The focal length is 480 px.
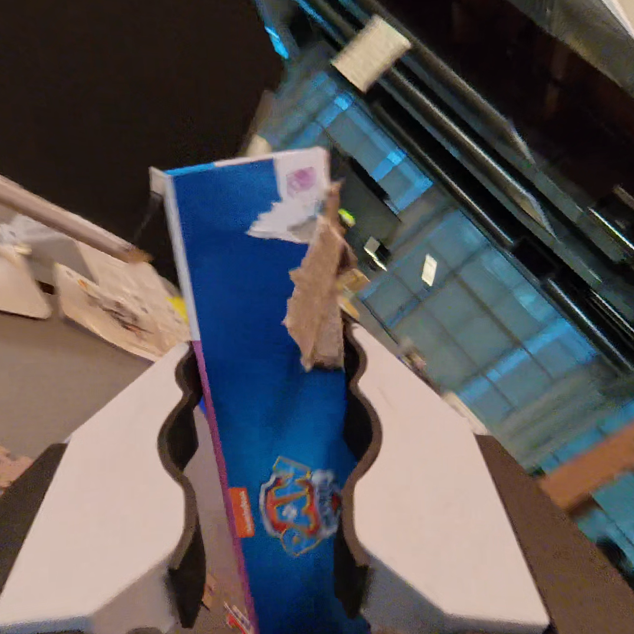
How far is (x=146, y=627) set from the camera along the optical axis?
0.193 ft

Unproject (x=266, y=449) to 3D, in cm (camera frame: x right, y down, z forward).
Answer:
(-1.4, 3.6, 12.2)

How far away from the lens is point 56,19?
39.5 centimetres

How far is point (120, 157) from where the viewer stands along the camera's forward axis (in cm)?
48.7

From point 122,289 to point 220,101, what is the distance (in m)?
0.363

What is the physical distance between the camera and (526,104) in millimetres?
4993

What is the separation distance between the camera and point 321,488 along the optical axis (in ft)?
0.399

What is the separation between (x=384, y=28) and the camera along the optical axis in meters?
2.772

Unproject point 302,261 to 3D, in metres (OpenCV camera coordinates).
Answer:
(-0.005, -0.013, 0.125)

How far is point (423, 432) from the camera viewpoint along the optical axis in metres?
0.096

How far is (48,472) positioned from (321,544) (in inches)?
2.85

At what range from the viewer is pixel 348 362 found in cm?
12.6

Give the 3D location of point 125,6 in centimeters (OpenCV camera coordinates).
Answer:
(-16.9, -25.9, 44.1)

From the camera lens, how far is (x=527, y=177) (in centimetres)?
520.9
